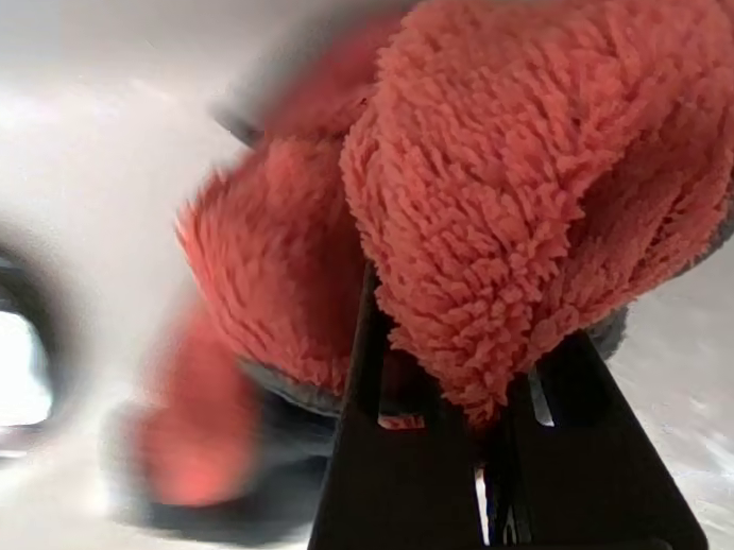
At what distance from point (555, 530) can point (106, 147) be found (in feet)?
0.450

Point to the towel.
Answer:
(528, 176)

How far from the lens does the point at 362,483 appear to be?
3.06 inches

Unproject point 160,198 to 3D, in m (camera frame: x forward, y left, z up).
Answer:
(0.167, 0.049, 0.019)

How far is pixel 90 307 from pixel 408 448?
0.125 metres

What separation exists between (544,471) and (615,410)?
14mm

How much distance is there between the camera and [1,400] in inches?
7.57

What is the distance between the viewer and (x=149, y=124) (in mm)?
163

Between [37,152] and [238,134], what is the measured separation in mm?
51

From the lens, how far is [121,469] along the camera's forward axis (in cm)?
19.6

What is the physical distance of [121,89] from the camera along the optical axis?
16.3 centimetres

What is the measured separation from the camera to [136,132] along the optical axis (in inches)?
6.43

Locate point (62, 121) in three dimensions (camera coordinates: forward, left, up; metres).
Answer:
(0.166, 0.073, 0.037)

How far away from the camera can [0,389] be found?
19.2cm

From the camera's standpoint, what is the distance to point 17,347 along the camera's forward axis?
0.188m
